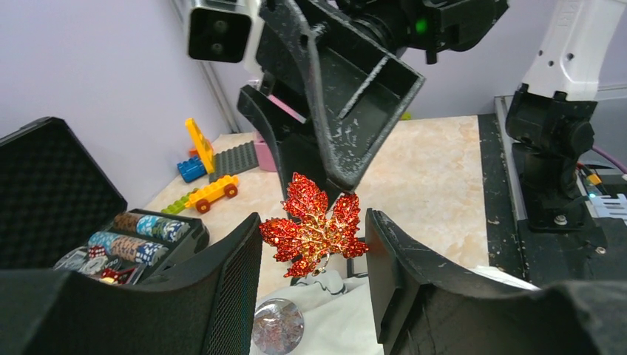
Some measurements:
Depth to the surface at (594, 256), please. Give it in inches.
14.3 inches.
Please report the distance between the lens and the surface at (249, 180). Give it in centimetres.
I'd estimate 71.5 centimetres.
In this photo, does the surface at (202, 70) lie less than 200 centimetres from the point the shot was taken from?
Yes.
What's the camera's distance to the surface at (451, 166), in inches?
The depth is 22.6 inches.
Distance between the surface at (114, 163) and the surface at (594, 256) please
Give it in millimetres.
roughly 827 millimetres
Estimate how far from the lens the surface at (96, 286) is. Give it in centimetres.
Looks like 3.3 centimetres.
